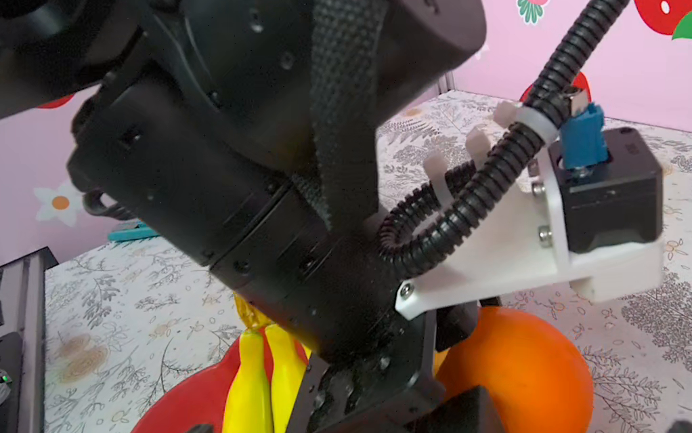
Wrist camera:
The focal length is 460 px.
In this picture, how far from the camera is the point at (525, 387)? The range from the camera to the point at (525, 387) is 14.7 cm.
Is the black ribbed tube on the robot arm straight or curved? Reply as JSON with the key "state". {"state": "curved"}
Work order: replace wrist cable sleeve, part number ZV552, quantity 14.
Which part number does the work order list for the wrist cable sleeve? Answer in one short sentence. The part number listed is ZV552.
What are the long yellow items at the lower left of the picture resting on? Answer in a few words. A red plate or bowl
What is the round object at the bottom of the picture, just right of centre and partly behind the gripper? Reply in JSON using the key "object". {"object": "orange"}
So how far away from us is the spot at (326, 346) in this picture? By my estimate, the spot at (326, 346) is 16.9 cm from the camera.
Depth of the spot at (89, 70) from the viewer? Seen from the camera, the spot at (89, 70) lies at a depth of 13.6 cm.
